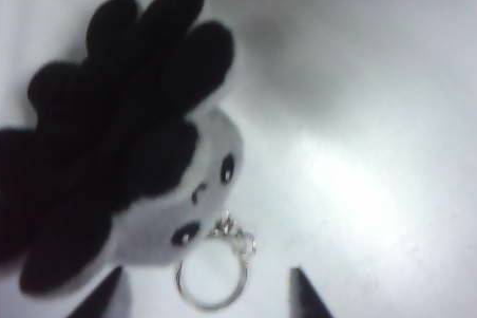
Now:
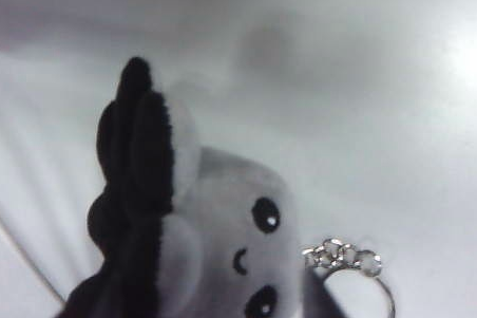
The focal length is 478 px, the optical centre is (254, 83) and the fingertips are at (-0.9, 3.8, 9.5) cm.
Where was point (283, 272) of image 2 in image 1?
[210, 217]
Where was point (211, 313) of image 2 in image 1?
[156, 220]
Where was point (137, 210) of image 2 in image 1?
[155, 110]
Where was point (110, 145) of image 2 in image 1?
[118, 34]
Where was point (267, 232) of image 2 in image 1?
[222, 182]
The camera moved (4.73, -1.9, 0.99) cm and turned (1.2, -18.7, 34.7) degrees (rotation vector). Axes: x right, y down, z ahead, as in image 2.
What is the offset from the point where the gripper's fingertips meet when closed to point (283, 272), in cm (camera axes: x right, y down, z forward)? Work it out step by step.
In image 1: (210, 217)
Lens distortion: small
Without the rotation = (210, 217) rotated by (-1.2, 18.7, -34.7) degrees = (453, 188)
Disparity in x = 453 - 283 = 170 px
Pixels from centre = 453 - 254 = 199 px
Depth = (focal length · move right - pixels from centre · move ahead) / disparity = (478 · 4.73 - 199 · 0.99) / 170 = (2260.94 - 197.01) / 170 = 2063.93 / 170 = 12.1 cm
Right of the camera = (x - centre x) · depth / focal length = (283 - 254) · 12.1 / 478 = 0.7 cm
Down from the camera = (y - centre y) · depth / focal length = (272 - 83) · 12.1 / 478 = 4.8 cm
Offset = (right, down, depth) - fingertips = (0.7, 4.8, 12.1) - (-0.9, 3.8, 9.5) = (1.6, 1.0, 2.6) cm
Between the fingers? no
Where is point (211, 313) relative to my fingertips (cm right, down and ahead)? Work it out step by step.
In image 1: (156, 220)
Lens distortion: small
Without the rotation = (156, 220) rotated by (-1.2, 18.7, -34.7) degrees = (405, 218)
Disparity in x = 405 - 211 = 194 px
Pixels from centre = 405 - 254 = 151 px
Depth = (focal length · move right - pixels from centre · move ahead) / disparity = (478 · 4.73 - 151 · 0.99) / 194 = (2260.94 - 149.49) / 194 = 2111.45 / 194 = 10.9 cm
Right of the camera = (x - centre x) · depth / focal length = (211 - 254) · 10.9 / 478 = -1.0 cm
Down from the camera = (y - centre y) · depth / focal length = (313 - 83) · 10.9 / 478 = 5.2 cm
Offset = (right, down, depth) - fingertips = (-1.0, 5.2, 10.9) - (-0.9, 3.8, 9.5) = (-0.1, 1.4, 1.4) cm
Between the fingers? no
